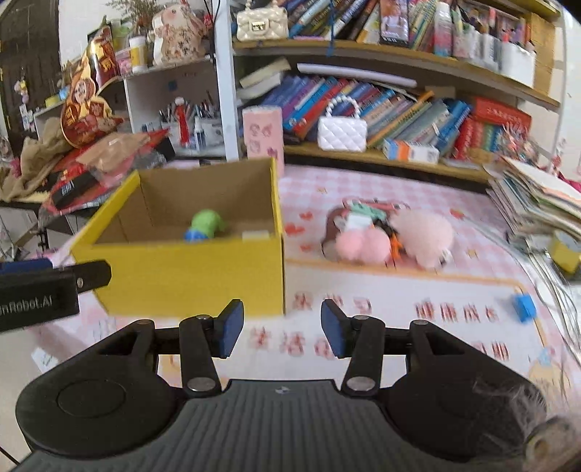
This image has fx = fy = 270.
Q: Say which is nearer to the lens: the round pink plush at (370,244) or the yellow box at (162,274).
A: the yellow box
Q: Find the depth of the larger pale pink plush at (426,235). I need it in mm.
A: 344 millimeters
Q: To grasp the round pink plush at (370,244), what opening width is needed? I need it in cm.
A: 4.7 centimeters
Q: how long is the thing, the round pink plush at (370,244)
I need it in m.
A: 0.077 meters
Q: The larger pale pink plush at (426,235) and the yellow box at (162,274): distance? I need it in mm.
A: 343 millimeters
